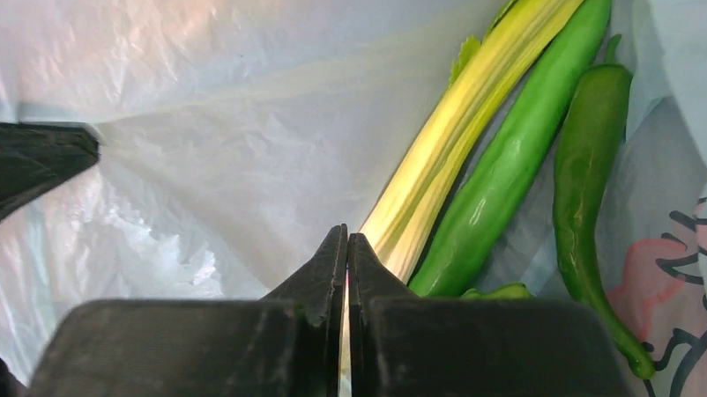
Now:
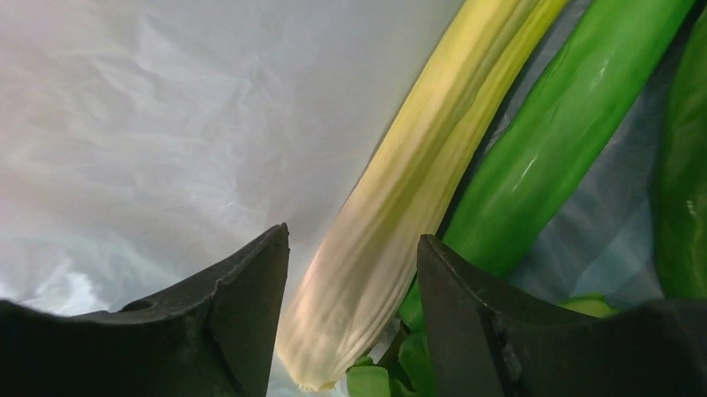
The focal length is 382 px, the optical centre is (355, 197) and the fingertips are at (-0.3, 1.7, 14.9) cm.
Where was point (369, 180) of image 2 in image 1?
[380, 210]
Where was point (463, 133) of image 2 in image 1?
[438, 183]
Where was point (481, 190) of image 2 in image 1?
[449, 223]
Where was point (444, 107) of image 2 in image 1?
[426, 167]
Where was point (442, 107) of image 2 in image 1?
[425, 167]
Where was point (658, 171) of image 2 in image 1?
[555, 208]
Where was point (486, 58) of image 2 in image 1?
[450, 139]
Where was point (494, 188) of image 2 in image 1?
[458, 219]
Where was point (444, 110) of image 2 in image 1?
[426, 169]
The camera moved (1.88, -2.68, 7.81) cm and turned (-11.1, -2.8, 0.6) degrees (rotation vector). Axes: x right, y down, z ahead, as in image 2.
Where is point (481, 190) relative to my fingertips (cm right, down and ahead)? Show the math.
Same point in image 1: (449, 223)
Lens distortion: small
Without the rotation = (449, 223) rotated by (11.1, 2.8, -0.6) degrees = (470, 147)
Shift in y = 147 - 190 = -43 px
Pixels from centre = 147 - 197 = -50 px
Depth = (focal length * move down - pixels from centre * move ahead) / shift = (382 * (-2.68) - (-50) * 7.81) / (-43) = (-1023.76 - (-390.5)) / (-43) = -633.26 / (-43) = 14.7 cm
Right of the camera = (x - centre x) * depth / focal length = (481 - 355) * 14.7 / 382 = 4.8 cm
Down from the camera = (y - centre y) * depth / focal length = (190 - 197) * 14.7 / 382 = -0.3 cm
From the fingertips = (right, down, depth) - fingertips = (4.8, -0.3, 14.7) - (-0.3, 1.7, 14.9) = (5.1, -2.0, -0.2) cm
Is that point where the fingertips would close? no
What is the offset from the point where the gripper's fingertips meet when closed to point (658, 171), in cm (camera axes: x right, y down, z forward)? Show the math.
Same point in image 1: (555, 208)
Lens distortion: small
Without the rotation = (555, 208) rotated by (11.1, 2.8, -0.6) degrees = (582, 130)
Shift in x = 582 - 658 = -76 px
Pixels from centre = 582 - 355 = 227 px
Depth = (focal length * move right - pixels from centre * move ahead) / shift = (382 * 1.88 - 227 * 7.81) / (-76) = (718.16 - 1772.87) / (-76) = -1054.71 / (-76) = 13.9 cm
Right of the camera ≈ 11.2 cm
Down from the camera ≈ -1.0 cm
From the fingertips = (right, down, depth) - fingertips = (11.2, -1.0, 13.9) - (-0.3, 1.7, 14.9) = (11.5, -2.7, -1.0) cm
Is that point where the fingertips would close? no
